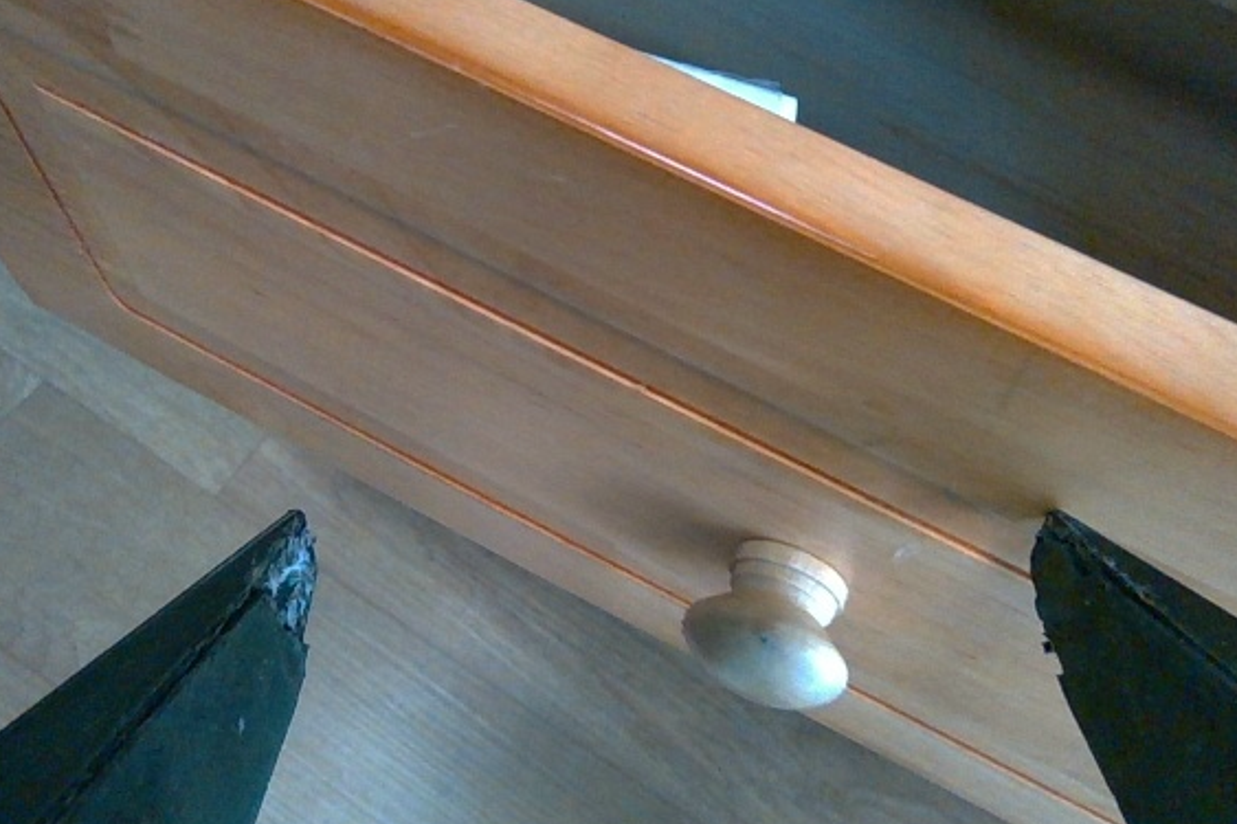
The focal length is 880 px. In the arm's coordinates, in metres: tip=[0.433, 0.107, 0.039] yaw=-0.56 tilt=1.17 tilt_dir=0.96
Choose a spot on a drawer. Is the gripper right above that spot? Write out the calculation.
Drawer: at (545, 304)
Where the gripper would land: below the image
Offset right in the image ≈ -0.015 m
Offset up in the image ≈ 0.026 m
Image right, in the arm's axes = (cos(yaw), sin(yaw)) = (cos(-0.56), sin(-0.56)) = (0.847, -0.531)
Image up, in the arm's axes = (-sin(yaw), cos(yaw)) = (0.531, 0.847)
Move = offset right × image right + offset up × image up = -0.015 × (0.847, -0.531) + 0.026 × (0.531, 0.847) = (0.001, 0.030) m
New position = tip + move = (0.433, 0.107) + (0.001, 0.030) = (0.434, 0.137) m
Length of the move = √(0.001² + 0.030²) = 0.030 m
Lined up (within 0.02 m)? 0.030 ≥ 0.02, so no
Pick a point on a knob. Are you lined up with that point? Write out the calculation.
Knob: at (767, 625)
Where the gripper would land: below the image
Offset right in the image ≈ 0.019 m
Offset up in the image ≈ -0.004 m
Image right, in the arm's axes = (cos(yaw), sin(yaw)) = (cos(-0.56), sin(-0.56)) = (0.847, -0.531)
Image up, in the arm's axes = (-sin(yaw), cos(yaw)) = (0.531, 0.847)
Move = offset right × image right + offset up × image up = 0.019 × (0.847, -0.531) + (-0.004) × (0.531, 0.847) = (0.014, -0.013) m
New position = tip + move = (0.433, 0.107) + (0.014, -0.013) = (0.447, 0.094) m
Length of the move = √(0.014² + (-0.013)²) = 0.019 m
Lined up (within 0.02 m)? 0.019 < 0.02, so yes
